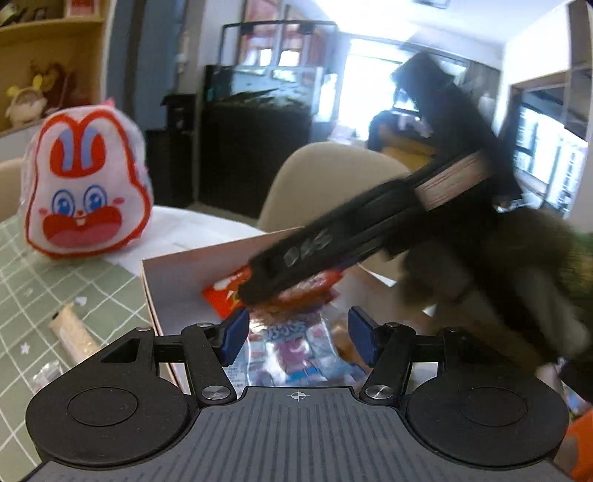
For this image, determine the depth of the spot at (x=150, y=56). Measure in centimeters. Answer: Roughly 196.4 cm.
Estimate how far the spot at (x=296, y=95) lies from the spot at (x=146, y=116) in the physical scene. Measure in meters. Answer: Roughly 1.562 m.
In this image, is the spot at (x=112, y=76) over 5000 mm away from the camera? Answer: No.
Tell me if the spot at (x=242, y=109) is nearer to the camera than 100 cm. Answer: No.
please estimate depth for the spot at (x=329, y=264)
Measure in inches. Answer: Roughly 4.8 in.
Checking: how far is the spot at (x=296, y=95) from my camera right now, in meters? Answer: Roughly 1.859 m.
